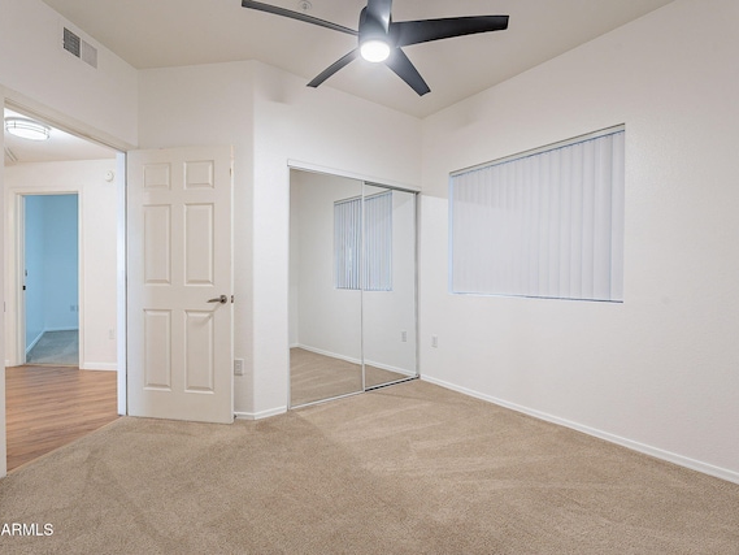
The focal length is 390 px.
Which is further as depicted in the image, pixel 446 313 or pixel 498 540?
pixel 446 313

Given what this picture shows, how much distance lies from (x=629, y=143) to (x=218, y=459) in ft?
11.1

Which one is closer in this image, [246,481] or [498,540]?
[498,540]

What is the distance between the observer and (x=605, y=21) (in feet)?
8.51

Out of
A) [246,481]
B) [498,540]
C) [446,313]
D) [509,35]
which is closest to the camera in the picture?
[498,540]

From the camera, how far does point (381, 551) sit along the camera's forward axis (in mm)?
1645

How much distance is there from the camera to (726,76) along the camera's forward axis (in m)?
2.20

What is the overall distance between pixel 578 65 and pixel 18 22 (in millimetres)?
3613

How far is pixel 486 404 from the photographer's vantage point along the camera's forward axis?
11.4 feet

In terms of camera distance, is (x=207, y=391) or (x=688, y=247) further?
(x=207, y=391)

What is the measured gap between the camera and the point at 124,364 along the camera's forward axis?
3.22 meters

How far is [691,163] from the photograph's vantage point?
2349 mm

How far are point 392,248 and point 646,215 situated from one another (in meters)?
2.30

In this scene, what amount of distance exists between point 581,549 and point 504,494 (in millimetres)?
449

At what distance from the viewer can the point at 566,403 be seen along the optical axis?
9.79 feet

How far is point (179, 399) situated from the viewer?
312 cm

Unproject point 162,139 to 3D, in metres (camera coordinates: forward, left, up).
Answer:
(3.23, 1.68, 1.12)

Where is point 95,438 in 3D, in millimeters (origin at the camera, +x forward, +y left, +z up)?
(2788, 1921, -1129)

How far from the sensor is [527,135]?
3.25 m

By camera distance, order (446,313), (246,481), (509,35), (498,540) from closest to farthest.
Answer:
(498,540) < (246,481) < (509,35) < (446,313)

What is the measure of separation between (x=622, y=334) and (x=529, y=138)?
170 centimetres

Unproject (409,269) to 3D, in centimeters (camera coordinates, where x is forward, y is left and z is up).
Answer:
(435, -45, 9)

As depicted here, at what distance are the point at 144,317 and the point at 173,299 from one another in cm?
29
